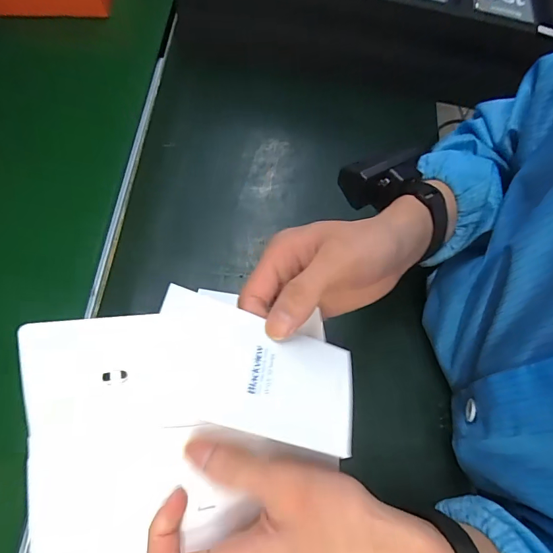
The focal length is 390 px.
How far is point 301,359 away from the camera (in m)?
0.23

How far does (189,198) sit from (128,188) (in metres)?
0.07

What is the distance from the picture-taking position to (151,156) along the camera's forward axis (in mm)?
512

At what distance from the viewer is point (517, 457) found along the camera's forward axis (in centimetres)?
27.0

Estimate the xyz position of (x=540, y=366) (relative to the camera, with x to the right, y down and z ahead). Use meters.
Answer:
(0.173, 0.059, 0.243)

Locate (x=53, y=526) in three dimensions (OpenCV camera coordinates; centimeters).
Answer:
(-11.6, 13.1, 21.1)

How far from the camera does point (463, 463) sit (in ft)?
1.08

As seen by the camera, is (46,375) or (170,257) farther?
(170,257)

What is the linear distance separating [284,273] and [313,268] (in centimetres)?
2.8

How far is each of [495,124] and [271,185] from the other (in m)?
0.25

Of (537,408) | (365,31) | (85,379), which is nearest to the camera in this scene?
(85,379)

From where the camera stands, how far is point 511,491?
28.4cm

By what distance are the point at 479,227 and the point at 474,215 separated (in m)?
0.01

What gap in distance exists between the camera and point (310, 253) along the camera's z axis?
0.805 ft

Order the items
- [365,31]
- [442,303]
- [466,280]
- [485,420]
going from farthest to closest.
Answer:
1. [365,31]
2. [442,303]
3. [466,280]
4. [485,420]

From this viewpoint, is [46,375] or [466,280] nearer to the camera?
[46,375]

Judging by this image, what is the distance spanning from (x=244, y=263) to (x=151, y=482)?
26.2 centimetres

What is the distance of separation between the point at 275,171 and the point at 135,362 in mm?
343

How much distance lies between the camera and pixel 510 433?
26.6 cm

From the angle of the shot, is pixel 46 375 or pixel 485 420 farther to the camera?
pixel 485 420

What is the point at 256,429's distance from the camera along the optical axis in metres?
0.20

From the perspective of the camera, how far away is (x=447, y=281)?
1.235 feet

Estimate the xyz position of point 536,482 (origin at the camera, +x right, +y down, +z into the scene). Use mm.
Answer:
(182, 144, 257)
